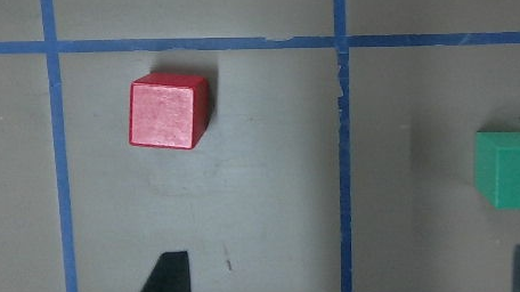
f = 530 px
(1) From the camera's angle, does the red block at (170, 103) head right if it's pushed away from the green block at (517, 164)? Answer in JSON.
Solution: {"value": "no"}
(2) Poking the green block at (517, 164) so it moves away from the image's vertical centre line: right or left side? Answer in JSON.
Solution: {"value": "left"}
